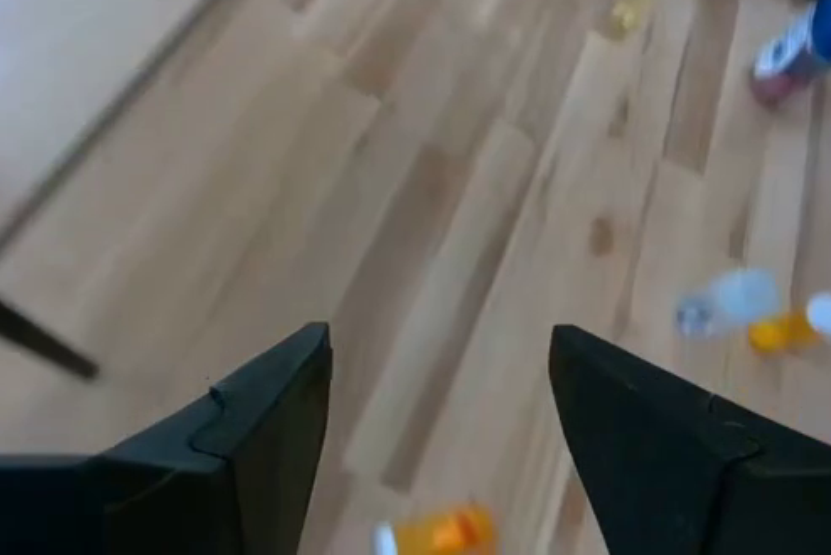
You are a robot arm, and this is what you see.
<question>From the wrist camera, does the white cap seen at (830, 312) show up left or right of the gripper?</question>
<answer>right</answer>
<question>Estimate the camera's range to the white cap seen at (830, 312).</question>
<answer>approx. 13.7 inches</answer>
